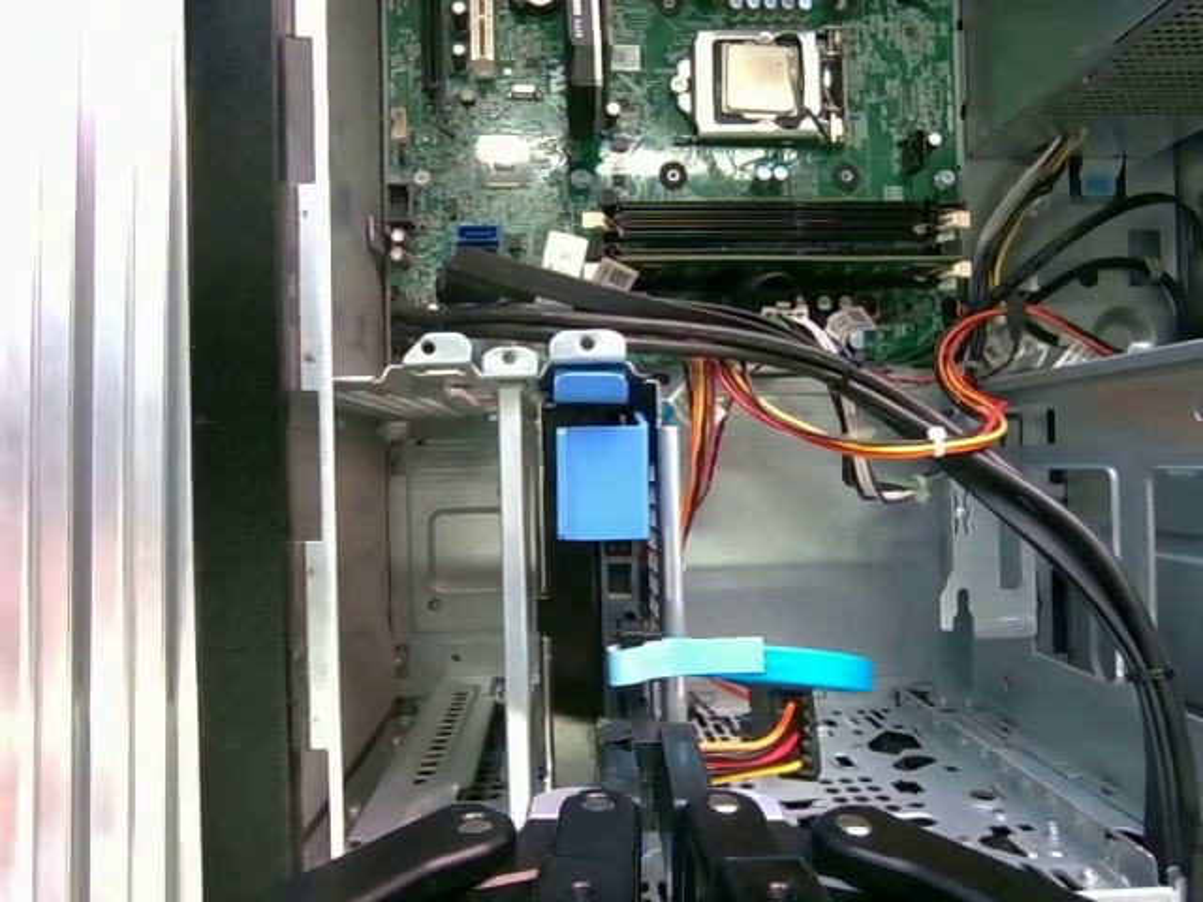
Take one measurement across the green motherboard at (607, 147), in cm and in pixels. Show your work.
Physical size: about 24.5 cm
Edge pixels: (387, 151), (957, 142)
Size in pixels = sqrt((957 - 387)^2 + (151 - 142)^2) = 570 px
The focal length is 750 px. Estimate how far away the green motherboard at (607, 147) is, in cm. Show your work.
Distance = focal length * physical size / size in pixels = 750 * 24.5 / 570 = 32.2 cm
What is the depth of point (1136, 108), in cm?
28.7
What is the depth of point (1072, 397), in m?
0.255
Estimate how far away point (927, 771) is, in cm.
25.7
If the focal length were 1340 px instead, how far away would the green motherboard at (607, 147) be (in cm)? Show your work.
Distance = focal length * physical size / size in pixels = 1340 * 24.5 / 570 = 57.6 cm
